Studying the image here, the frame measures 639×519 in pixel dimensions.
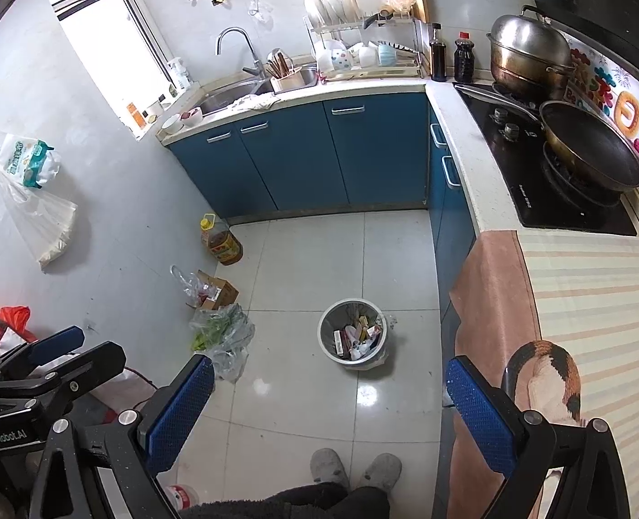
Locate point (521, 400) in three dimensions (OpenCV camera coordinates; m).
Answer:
(0.304, 0.208, 0.302)

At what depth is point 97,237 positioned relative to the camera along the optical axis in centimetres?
83.8

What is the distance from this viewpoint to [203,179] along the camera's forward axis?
1423 millimetres

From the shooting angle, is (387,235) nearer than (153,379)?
No

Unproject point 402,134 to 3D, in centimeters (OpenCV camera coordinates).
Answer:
(33.8, -52.7, 106.1)

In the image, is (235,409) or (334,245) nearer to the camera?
(235,409)

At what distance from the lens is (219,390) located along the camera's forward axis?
120.9cm

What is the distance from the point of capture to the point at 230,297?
1.432 metres

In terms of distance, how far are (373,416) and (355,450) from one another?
0.164 metres

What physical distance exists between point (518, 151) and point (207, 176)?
1.405 meters

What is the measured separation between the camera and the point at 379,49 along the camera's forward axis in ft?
2.703

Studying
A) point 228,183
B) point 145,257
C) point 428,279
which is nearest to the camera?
point 145,257

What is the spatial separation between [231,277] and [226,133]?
806mm

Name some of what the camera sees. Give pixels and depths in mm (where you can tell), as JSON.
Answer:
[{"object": "light counter", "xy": [481, 170], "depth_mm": 555}, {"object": "striped cloth", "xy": [603, 296]}, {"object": "black hob", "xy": [553, 188], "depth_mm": 472}, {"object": "bright window", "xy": [104, 48]}]

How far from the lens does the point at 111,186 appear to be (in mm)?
901

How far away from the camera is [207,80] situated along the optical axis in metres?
1.373

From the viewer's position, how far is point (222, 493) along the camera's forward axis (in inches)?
35.76

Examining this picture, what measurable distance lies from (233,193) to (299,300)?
2.331 ft
